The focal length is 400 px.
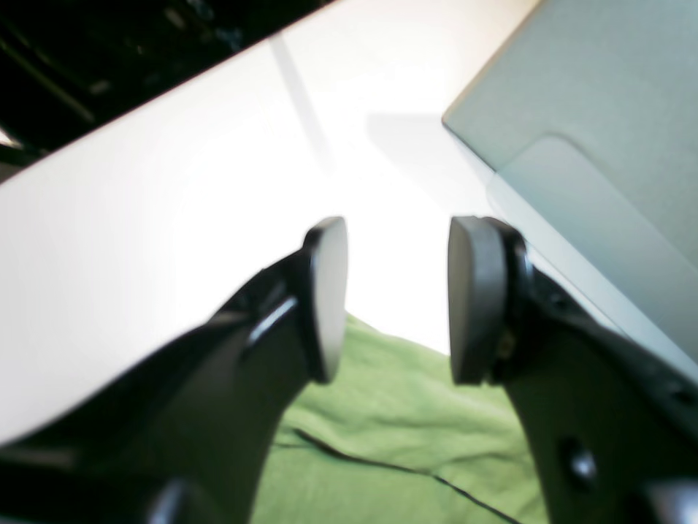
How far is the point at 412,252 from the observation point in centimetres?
43.2

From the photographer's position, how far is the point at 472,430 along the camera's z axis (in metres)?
0.365

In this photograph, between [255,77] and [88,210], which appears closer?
[88,210]

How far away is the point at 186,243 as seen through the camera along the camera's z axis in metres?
0.353

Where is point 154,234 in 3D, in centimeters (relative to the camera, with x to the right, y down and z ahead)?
(-15.6, -2.2, 34.7)

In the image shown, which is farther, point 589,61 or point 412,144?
point 412,144

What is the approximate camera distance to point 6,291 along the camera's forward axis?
0.977 ft

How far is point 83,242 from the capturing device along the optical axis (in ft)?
1.072

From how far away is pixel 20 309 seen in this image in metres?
0.296

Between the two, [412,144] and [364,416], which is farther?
[412,144]

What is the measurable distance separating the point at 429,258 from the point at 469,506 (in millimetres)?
243

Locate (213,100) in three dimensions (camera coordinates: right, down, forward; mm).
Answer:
(-135, -164, 425)

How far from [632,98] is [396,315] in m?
0.313

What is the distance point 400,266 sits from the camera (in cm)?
41.9

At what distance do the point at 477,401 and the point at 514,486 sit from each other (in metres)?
0.082

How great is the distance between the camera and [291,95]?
466 millimetres

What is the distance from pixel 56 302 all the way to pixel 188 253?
91 mm

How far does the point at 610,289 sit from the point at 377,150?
0.383m

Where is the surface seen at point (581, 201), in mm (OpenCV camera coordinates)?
(287, -75, 456)

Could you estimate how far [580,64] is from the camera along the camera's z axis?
363 mm

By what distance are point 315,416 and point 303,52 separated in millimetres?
424
